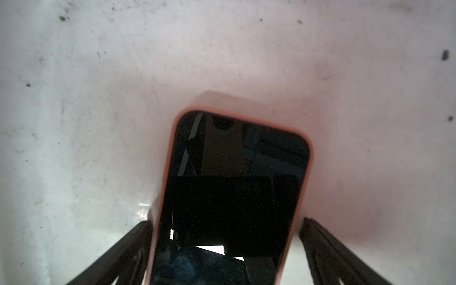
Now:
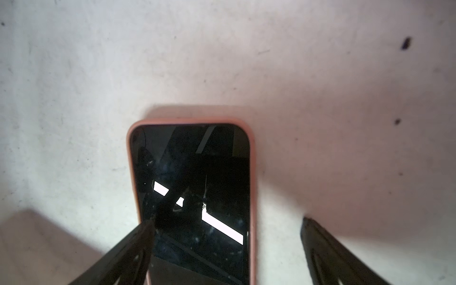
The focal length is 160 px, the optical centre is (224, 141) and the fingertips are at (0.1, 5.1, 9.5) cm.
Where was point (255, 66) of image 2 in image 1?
[322, 90]
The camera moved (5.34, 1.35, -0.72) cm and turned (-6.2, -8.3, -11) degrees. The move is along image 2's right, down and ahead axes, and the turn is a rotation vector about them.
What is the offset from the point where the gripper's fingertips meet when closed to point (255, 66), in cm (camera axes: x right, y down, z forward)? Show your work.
In image 1: (322, 90)
Lens distortion: small
Corrected for the turn = (322, 90) rotated by (6.2, 8.3, 11) degrees = (373, 89)
Parallax in x = 373 - 255 = 118 px
Pixels from centre = 373 - 224 = 149 px
Depth = (focal length * move right - pixels from centre * move ahead) / parallax = (160 * 5.34 - 149 * (-0.72)) / 118 = (854.4 - (-107.28)) / 118 = 961.68 / 118 = 8.1 cm
Right of the camera ≈ 1.5 cm
Down from the camera ≈ -3.6 cm
Offset = (right, down, depth) - fingertips = (1.5, -3.6, 8.1) - (0.1, 5.1, 9.5) = (1.4, -8.7, -1.4) cm
Would the fingertips close on that exact spot? no
